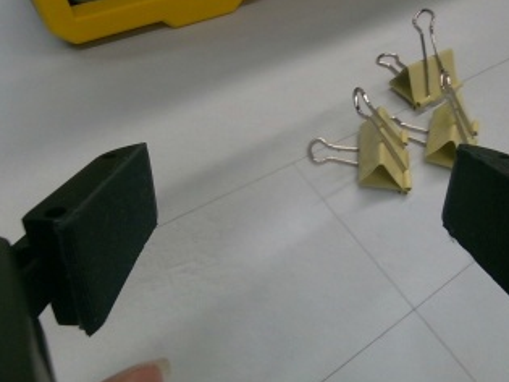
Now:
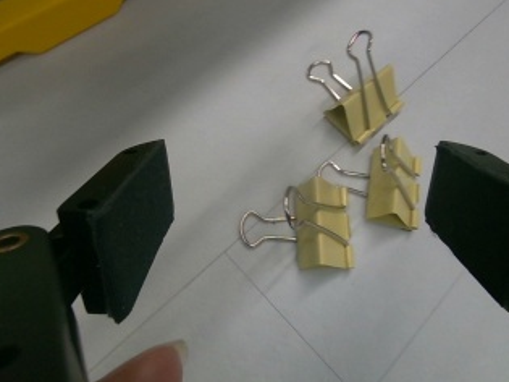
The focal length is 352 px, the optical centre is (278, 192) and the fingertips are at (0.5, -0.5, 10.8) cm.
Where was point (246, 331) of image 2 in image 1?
[304, 223]
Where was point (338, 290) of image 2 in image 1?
[394, 209]
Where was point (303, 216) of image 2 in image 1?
[365, 148]
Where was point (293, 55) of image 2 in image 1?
[366, 48]
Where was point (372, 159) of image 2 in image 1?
[431, 119]
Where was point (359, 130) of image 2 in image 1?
[421, 95]
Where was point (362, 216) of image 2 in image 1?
[420, 158]
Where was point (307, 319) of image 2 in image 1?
[362, 226]
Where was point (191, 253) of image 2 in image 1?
[264, 159]
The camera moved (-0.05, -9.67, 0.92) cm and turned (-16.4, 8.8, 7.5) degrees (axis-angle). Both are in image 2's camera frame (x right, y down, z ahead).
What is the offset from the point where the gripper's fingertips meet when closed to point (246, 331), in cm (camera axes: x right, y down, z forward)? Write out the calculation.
In image 1: (304, 223)
Lens distortion: small
With the camera's turn undone = (304, 223) rotated by (16.4, -8.8, -7.5) degrees = (247, 121)
Parallax in y = 121 − 331 = -210 px
Pixels from centre = 121 − 192 = -71 px
Depth = (focal length × move down − pixels from centre × move ahead) ÷ parallax = (352 × (-9.67) − (-71) × 0.92) ÷ (-210) = (-3403.84 − (-65.32)) ÷ (-210) = -3338.52 ÷ (-210) = 15.9 cm
Right of the camera = (x − centre x) × depth ÷ focal length = (246 − 278) × 15.9 ÷ 352 = -1.4 cm
Down from the camera = (y − centre y) × depth ÷ focal length = (331 − 192) × 15.9 ÷ 352 = 6.3 cm
From the fingertips = (right, down, depth) − fingertips = (-1.4, 6.3, 15.9) − (0.5, -0.5, 10.8) = (-1.9, 6.8, 5.1) cm
Between the fingers? no
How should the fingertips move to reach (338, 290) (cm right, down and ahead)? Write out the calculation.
In image 1: (394, 209)
Lens distortion: small
With the camera's turn undone = (394, 209) rotated by (16.4, -8.8, -7.5) degrees = (334, 96)
Parallax in y = 96 − 290 = -194 px
Pixels from centre = 96 − 192 = -96 px
Depth = (focal length × move down − pixels from centre × move ahead) ÷ parallax = (352 × (-9.67) − (-96) × 0.92) ÷ (-194) = (-3403.84 − (-88.32)) ÷ (-194) = -3315.52 ÷ (-194) = 17.1 cm
Right of the camera = (x − centre x) × depth ÷ focal length = (338 − 278) × 17.1 ÷ 352 = 2.9 cm
Down from the camera = (y − centre y) × depth ÷ focal length = (290 − 192) × 17.1 ÷ 352 = 4.8 cm
From the fingertips = (right, down, depth) − fingertips = (2.9, 4.8, 17.1) − (0.5, -0.5, 10.8) = (2.4, 5.3, 6.3) cm
Between the fingers? no
